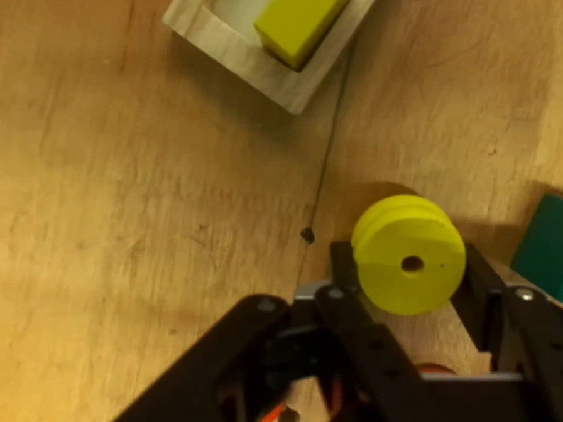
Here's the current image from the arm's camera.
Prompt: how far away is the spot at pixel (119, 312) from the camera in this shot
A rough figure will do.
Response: 18 centimetres.

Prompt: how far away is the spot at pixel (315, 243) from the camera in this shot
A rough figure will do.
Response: 17 centimetres.

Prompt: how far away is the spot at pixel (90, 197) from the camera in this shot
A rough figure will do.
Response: 17 centimetres.

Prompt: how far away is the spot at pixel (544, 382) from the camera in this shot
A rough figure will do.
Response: 8 centimetres.

